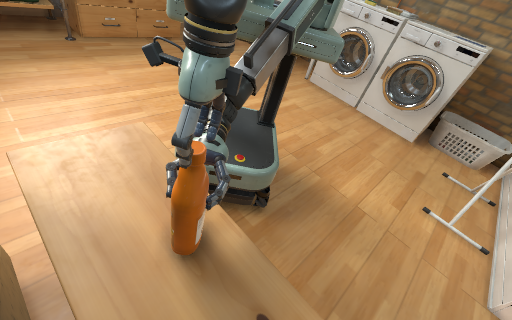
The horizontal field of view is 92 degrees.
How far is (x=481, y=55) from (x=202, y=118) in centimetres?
227.3

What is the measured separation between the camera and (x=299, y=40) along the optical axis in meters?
0.757

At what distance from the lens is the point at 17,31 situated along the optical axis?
1.970 meters

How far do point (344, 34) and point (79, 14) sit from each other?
232.8cm

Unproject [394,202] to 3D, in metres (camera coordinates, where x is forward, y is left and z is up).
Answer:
(1.565, -0.879, -0.270)

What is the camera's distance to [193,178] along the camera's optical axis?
0.407m

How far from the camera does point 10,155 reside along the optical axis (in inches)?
23.31

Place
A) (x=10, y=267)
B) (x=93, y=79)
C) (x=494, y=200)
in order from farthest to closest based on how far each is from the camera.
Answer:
(x=494, y=200) > (x=93, y=79) > (x=10, y=267)

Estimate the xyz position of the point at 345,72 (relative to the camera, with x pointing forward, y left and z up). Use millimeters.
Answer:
(2446, -887, 867)

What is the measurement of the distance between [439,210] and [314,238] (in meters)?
1.018

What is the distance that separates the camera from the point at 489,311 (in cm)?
114.1

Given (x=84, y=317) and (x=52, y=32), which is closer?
(x=84, y=317)

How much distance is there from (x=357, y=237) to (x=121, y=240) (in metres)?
1.130

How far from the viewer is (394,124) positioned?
230.6 cm

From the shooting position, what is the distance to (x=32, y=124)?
1282 mm

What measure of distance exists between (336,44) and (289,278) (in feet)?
2.976

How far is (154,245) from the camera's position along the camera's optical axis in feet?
1.703

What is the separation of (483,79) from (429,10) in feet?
2.676

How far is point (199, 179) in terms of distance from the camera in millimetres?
413

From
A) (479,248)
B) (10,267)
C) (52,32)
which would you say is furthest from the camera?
(52,32)

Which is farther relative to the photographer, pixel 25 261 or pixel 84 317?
pixel 25 261

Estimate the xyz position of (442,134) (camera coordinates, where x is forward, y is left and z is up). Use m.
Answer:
(2.246, -1.698, 0.232)

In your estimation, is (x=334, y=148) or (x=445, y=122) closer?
(x=334, y=148)
